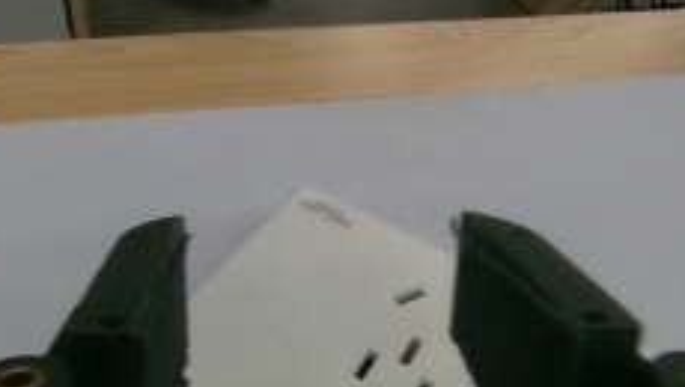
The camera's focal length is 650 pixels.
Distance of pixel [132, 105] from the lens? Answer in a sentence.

It's roughly 27.5 cm from the lens.

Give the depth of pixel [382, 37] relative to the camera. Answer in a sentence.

That's 34.9 cm.

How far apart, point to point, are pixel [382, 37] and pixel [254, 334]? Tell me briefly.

Approximately 24.0 cm.

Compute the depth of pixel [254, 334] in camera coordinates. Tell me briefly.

Looks like 14.1 cm.

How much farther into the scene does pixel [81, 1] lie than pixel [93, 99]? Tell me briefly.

92.4 cm farther.

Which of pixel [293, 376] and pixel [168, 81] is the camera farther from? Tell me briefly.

pixel [168, 81]

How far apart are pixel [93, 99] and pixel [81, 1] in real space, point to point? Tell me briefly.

Around 105.4 cm, point to point.

